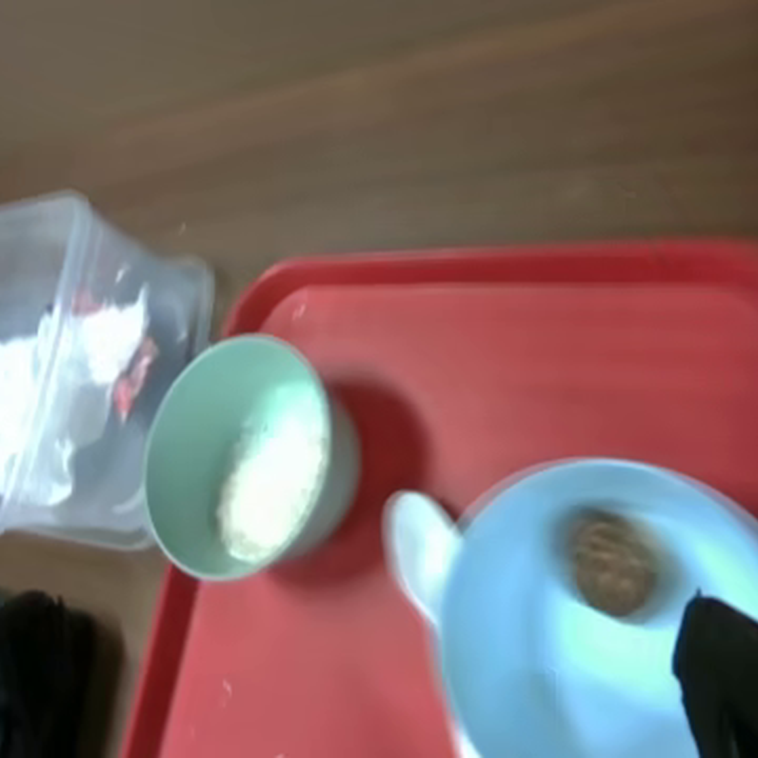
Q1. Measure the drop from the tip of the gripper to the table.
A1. 8.1 inches.

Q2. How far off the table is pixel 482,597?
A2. 1.2 inches.

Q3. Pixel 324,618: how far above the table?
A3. 0.0 inches.

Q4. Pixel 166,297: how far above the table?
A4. 0.9 inches.

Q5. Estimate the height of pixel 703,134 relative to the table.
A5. 0.0 inches.

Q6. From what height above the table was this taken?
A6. 11.5 inches.

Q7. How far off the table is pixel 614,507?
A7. 1.1 inches.

